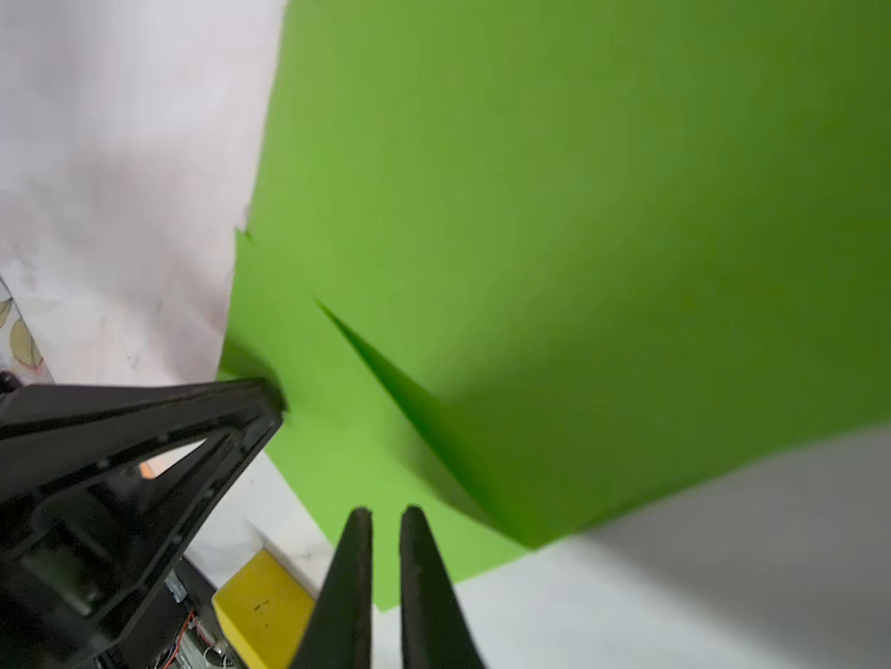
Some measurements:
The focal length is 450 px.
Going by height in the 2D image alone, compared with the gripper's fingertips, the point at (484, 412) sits higher.
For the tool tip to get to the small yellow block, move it 53 millimetres left, 128 millimetres down and 58 millimetres forward.
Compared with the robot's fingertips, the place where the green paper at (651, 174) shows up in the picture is higher.
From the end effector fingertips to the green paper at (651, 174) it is 81 millimetres.
